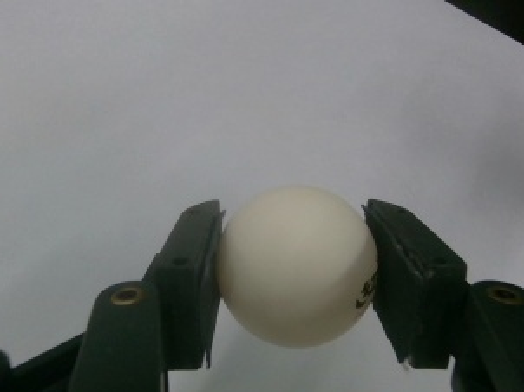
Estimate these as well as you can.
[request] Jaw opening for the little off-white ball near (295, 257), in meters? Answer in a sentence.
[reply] The little off-white ball near (295, 257) has a width of 0.033 meters.
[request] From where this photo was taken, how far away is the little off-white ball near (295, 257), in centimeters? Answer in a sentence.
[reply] In camera coordinates, the little off-white ball near (295, 257) has a depth of 7.2 centimeters.
